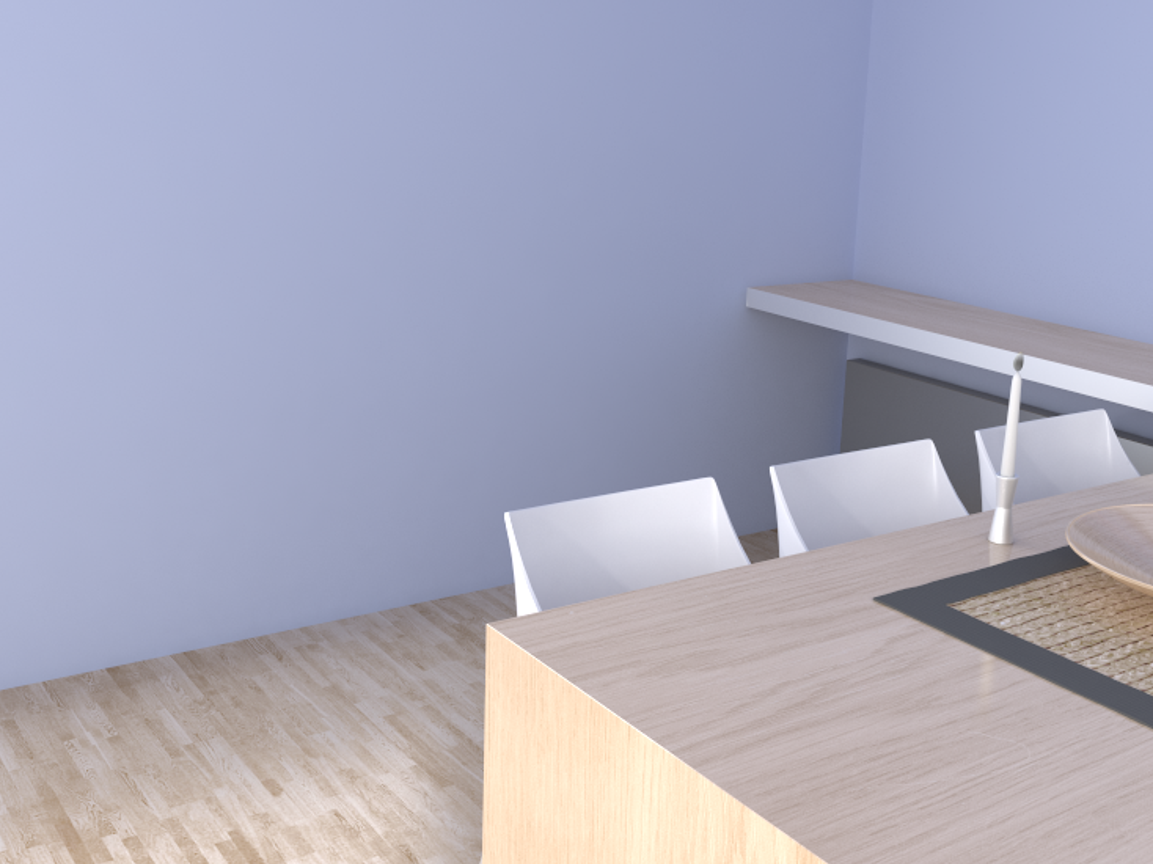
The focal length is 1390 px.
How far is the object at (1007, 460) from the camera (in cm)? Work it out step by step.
Edge pixels: (1016, 354), (999, 544)
Actual size: about 33.8 cm
Size in pixels = sqrt((1016 - 999)^2 + (544 - 354)^2) = 191 px
Depth = focal length * actual size / size in pixels = 1390 * 33.8 / 191 = 246.0 cm
